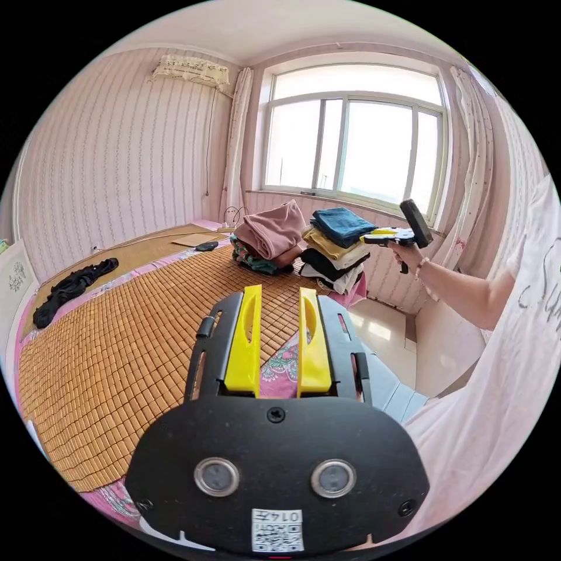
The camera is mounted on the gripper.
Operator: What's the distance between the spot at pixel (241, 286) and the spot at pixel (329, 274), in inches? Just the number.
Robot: 18.8
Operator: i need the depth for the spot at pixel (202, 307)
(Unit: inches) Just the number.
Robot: 27.3
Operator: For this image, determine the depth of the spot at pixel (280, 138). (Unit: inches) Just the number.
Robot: 67.6
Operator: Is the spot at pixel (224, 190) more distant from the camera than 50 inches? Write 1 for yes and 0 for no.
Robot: 1
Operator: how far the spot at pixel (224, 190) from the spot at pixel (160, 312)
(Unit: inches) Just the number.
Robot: 88.3
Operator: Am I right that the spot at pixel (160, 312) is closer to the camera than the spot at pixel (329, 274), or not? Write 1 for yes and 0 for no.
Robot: 1
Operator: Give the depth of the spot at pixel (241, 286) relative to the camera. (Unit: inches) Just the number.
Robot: 33.7
